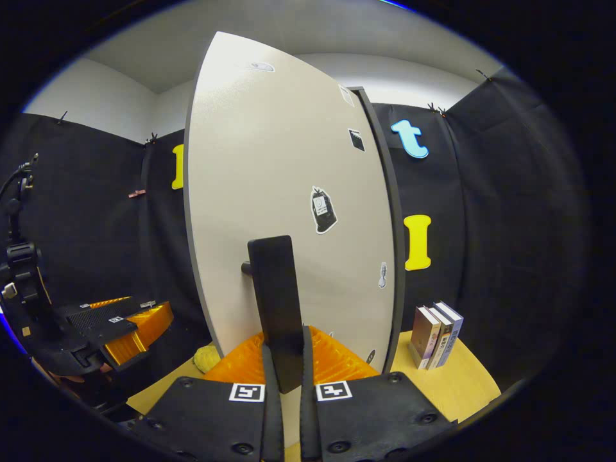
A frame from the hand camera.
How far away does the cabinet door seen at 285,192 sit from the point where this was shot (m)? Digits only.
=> 0.166
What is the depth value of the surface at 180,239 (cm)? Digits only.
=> 84.9
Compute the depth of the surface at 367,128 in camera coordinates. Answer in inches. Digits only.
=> 14.4
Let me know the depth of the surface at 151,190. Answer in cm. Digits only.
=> 84.8
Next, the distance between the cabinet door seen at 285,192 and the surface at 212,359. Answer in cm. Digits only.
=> 72.5
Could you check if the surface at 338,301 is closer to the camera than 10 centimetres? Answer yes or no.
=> No.
